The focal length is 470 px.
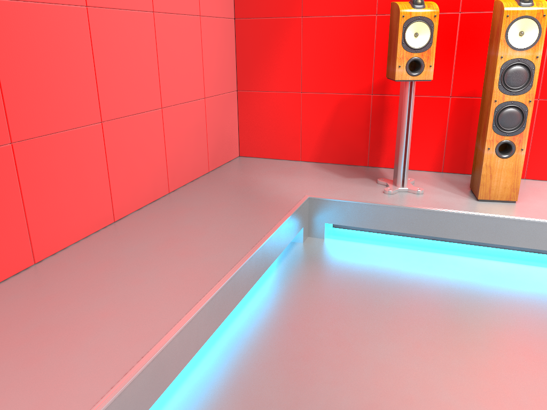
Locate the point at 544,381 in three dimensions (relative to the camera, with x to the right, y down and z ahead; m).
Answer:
(0.92, 0.60, 1.61)

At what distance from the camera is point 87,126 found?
2.13 metres

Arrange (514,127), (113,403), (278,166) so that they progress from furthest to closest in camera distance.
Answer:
(278,166), (514,127), (113,403)

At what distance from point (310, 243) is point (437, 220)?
707 mm

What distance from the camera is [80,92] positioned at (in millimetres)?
2066

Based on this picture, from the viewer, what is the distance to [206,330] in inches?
65.5

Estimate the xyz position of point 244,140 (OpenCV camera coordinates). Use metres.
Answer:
(-0.22, -0.50, 3.63)

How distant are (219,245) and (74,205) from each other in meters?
0.67

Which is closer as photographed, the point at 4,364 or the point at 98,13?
the point at 4,364

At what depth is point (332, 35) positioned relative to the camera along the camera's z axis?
125 inches

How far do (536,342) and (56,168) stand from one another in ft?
6.69

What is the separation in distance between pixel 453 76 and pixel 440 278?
139 cm

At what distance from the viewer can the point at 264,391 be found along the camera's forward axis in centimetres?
158

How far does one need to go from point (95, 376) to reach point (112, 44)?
61.5 inches

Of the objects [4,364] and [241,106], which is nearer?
[4,364]

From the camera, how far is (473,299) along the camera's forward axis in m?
2.12

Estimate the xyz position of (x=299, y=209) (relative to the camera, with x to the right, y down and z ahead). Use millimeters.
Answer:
(144, 22, 2588)

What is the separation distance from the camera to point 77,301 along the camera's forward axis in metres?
1.65

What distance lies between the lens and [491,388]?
5.18ft

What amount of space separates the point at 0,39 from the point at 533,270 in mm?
2546

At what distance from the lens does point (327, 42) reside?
126 inches

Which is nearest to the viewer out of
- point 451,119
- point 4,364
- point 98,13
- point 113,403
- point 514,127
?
point 113,403

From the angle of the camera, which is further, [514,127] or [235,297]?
[514,127]
